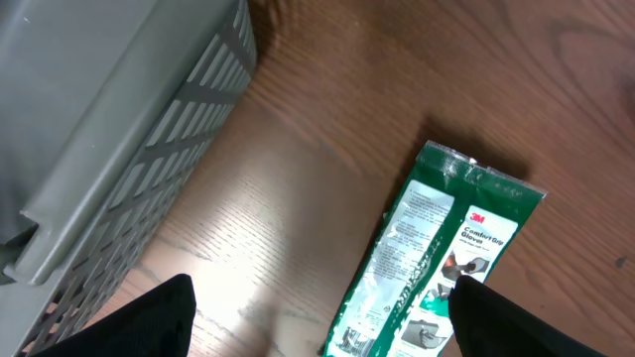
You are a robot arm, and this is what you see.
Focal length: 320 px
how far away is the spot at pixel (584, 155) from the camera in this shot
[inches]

14.7 inches.

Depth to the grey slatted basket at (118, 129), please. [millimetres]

138 millimetres.

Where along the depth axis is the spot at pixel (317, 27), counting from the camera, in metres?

0.350 metres.

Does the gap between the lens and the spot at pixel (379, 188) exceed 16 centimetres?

Yes.

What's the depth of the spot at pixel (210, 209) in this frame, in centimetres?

37.7 centimetres.

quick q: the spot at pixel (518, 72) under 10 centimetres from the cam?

No.

